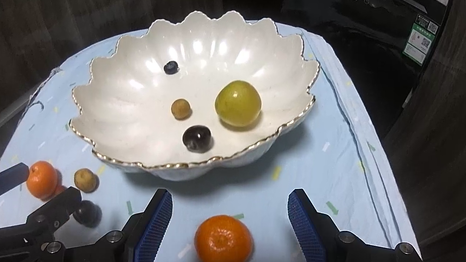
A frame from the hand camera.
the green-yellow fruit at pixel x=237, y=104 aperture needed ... 4.6 centimetres
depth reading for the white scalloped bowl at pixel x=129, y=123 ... 25.6 centimetres
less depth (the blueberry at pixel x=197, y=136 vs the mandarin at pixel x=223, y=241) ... The mandarin
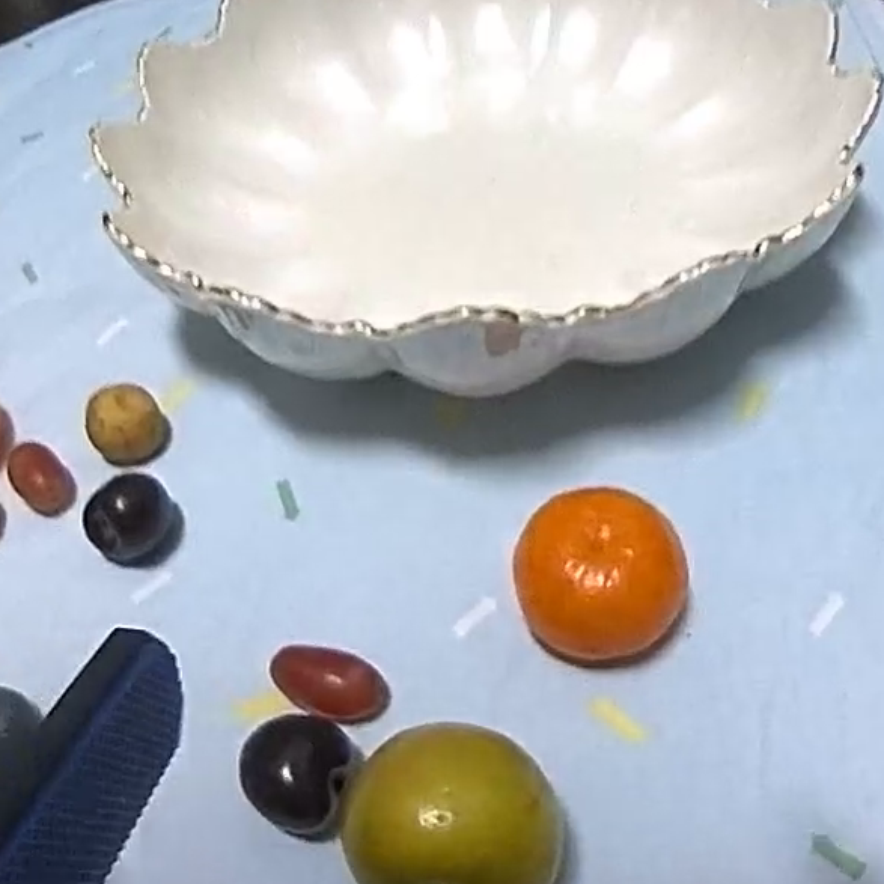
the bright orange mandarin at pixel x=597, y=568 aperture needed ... 4.3 centimetres
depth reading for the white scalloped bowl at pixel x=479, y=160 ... 38.2 centimetres
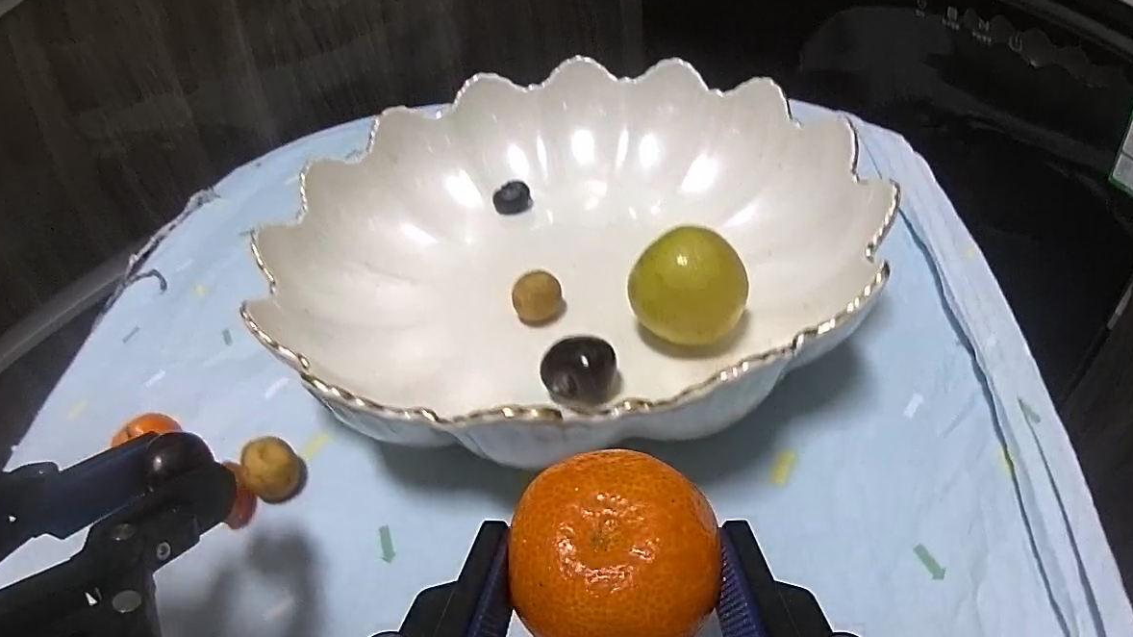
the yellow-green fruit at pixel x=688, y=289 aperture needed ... 4.6 centimetres
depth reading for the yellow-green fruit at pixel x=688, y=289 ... 22.1 centimetres
